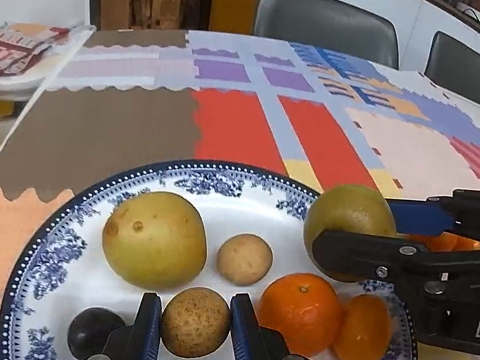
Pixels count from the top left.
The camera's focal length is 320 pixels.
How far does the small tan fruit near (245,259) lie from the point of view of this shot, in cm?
The small tan fruit near (245,259) sits about 15.6 centimeters away.

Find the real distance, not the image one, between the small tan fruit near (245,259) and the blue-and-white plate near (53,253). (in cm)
Somewhere around 10.0 centimeters.

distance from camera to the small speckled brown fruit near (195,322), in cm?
About 10.8 centimeters from the camera.

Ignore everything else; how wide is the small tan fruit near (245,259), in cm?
Probably around 2.8 centimeters.

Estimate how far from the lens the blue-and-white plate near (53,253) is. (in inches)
Its depth is about 6.3 inches.

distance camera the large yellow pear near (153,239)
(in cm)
Looks like 13.3 centimeters.

